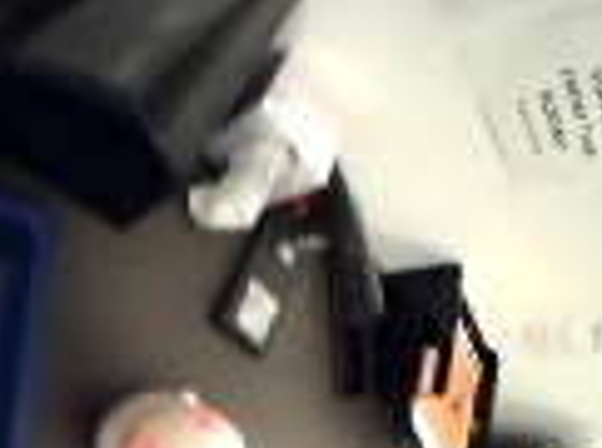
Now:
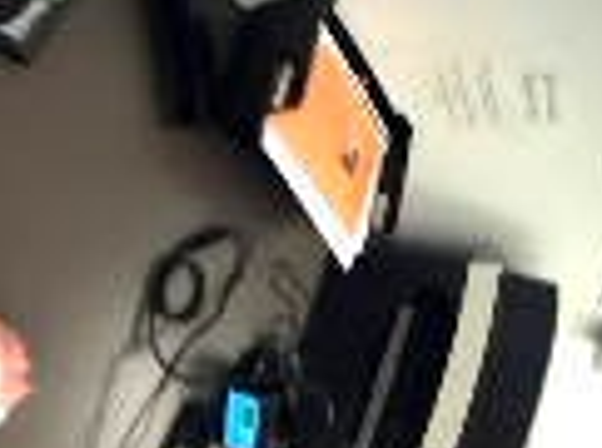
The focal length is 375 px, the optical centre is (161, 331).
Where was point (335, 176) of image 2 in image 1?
[446, 418]
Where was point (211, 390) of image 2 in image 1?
out of view
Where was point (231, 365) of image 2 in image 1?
out of view
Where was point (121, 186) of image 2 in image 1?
out of view
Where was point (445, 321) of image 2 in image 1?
out of view
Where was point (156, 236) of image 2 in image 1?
out of view
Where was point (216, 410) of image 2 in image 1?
out of view
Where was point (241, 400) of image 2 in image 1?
out of view
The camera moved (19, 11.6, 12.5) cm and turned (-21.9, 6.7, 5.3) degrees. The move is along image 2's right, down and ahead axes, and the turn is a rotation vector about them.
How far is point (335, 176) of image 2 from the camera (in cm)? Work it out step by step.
In image 1: (446, 418)
Lens distortion: too large to triangulate
Depth by eye: about 49.8 cm
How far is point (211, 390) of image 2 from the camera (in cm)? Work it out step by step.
In image 1: out of view, so can't triangulate
Depth by eye: about 58.1 cm
